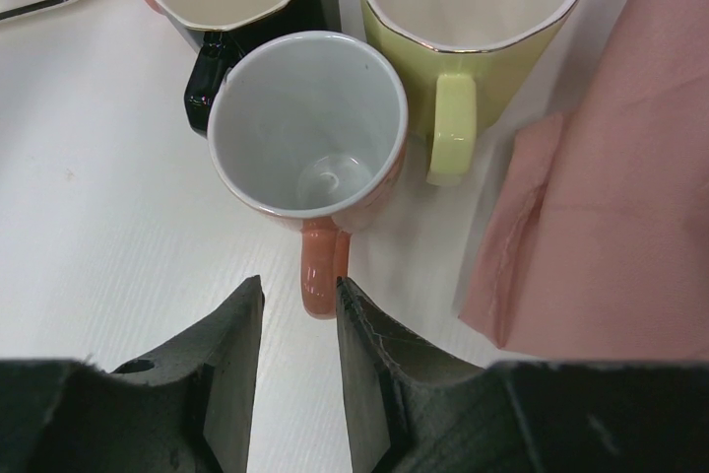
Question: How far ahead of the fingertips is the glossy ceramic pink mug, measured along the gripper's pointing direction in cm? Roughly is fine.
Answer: 11

